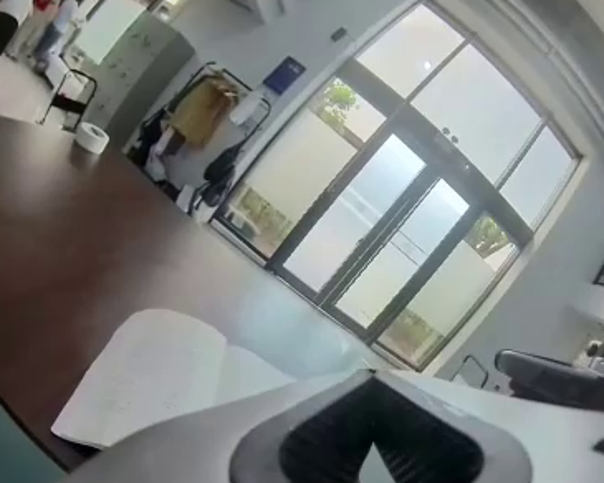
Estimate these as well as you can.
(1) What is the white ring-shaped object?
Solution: A roll of tape
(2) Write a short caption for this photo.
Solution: Tilted view of an office with glass doors
(3) how far is it the point at [191, 374] to the point at [432, 144]
(in metres) Just the number.
Solution: 3.27
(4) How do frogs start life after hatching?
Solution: Most frogs hatch as tadpoles that live in water.
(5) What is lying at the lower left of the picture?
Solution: An open book
